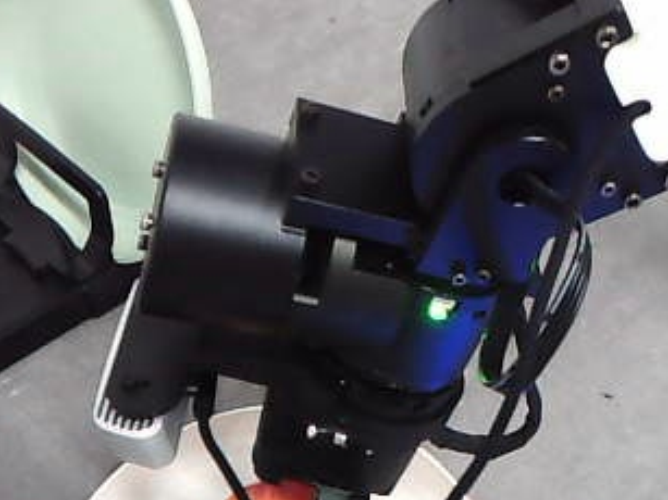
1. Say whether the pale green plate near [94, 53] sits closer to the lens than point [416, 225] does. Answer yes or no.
no
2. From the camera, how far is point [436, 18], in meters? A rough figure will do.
0.28 meters
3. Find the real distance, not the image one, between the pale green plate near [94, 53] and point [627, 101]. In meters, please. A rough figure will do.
0.40 meters
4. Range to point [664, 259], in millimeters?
613 millimeters
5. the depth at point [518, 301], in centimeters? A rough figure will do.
30 centimeters
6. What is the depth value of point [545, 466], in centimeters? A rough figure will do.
51 centimeters
